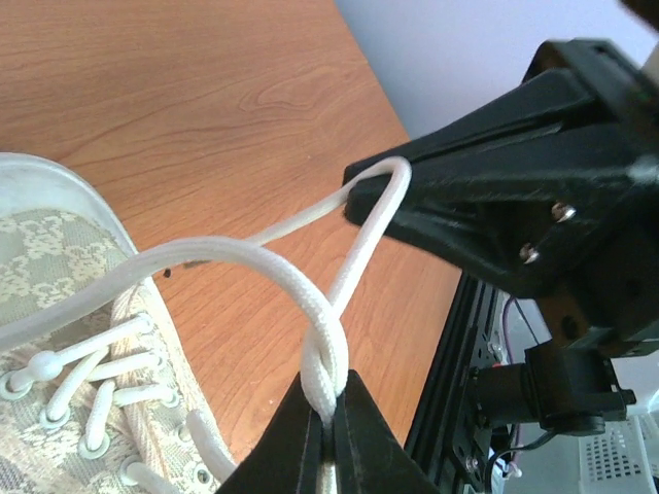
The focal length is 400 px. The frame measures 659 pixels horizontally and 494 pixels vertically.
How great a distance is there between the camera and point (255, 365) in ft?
0.854

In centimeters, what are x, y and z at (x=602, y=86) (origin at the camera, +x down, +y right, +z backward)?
(-4.9, 8.4, -12.1)

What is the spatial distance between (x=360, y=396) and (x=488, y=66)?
2.082 ft

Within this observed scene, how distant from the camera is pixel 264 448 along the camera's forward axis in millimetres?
61

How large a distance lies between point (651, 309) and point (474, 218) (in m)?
0.057

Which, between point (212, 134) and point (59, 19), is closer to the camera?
point (59, 19)

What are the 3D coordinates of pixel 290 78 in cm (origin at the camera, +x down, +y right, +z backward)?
(-17.5, -3.6, -41.2)

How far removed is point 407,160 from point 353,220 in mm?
25

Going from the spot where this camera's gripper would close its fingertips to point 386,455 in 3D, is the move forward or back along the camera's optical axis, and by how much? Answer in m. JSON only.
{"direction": "back", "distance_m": 0.037}

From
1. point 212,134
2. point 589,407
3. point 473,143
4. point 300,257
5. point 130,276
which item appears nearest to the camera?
point 130,276

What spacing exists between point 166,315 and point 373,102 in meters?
0.460

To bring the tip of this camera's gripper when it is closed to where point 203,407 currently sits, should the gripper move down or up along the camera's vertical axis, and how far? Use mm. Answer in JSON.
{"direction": "down", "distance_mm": 31}

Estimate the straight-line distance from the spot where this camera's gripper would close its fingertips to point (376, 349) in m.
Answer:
0.281

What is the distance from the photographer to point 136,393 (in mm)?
145

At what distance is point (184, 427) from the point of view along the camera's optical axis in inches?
6.15

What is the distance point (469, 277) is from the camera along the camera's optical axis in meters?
0.605

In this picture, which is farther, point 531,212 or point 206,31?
point 206,31

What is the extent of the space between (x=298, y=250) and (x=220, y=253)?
0.807 ft

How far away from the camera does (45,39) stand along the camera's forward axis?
22.6 centimetres

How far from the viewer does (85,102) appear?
0.232 m

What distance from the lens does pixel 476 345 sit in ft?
1.676

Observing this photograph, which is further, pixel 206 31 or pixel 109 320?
pixel 206 31

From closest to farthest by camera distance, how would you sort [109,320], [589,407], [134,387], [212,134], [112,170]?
1. [134,387]
2. [109,320]
3. [112,170]
4. [212,134]
5. [589,407]

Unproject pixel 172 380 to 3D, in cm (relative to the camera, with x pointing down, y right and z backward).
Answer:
(5.3, -6.1, -16.1)

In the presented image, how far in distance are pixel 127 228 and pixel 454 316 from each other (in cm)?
41.1

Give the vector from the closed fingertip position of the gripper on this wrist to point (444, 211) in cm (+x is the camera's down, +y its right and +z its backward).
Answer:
(-4.7, 4.0, -4.2)

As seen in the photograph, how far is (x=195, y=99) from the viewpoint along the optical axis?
299mm
